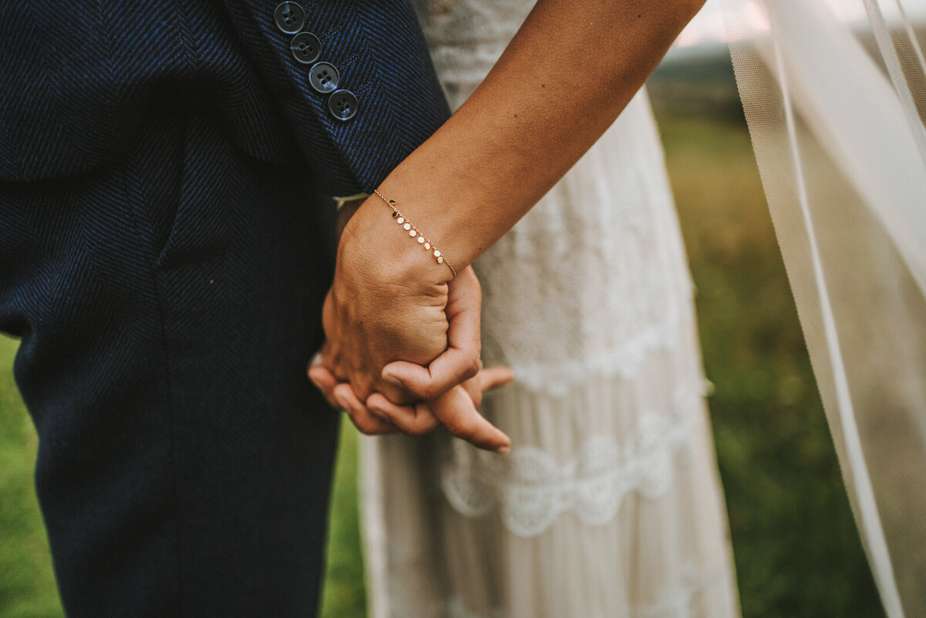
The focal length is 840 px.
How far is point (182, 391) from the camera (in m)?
0.446
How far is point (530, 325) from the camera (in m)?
0.554
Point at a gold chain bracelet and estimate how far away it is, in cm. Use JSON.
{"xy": [415, 232], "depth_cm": 40.9}
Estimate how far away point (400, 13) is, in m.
0.409
